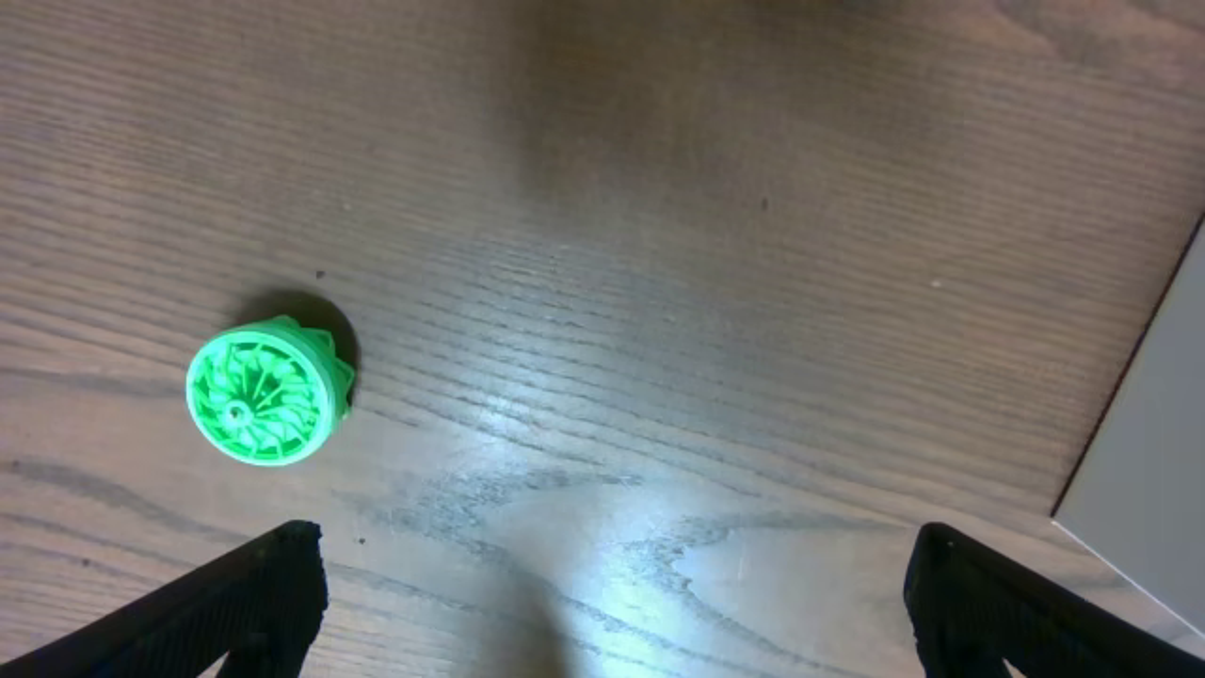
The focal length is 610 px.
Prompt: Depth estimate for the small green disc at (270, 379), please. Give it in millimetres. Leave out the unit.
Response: 212

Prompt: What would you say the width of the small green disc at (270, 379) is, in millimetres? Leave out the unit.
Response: 55

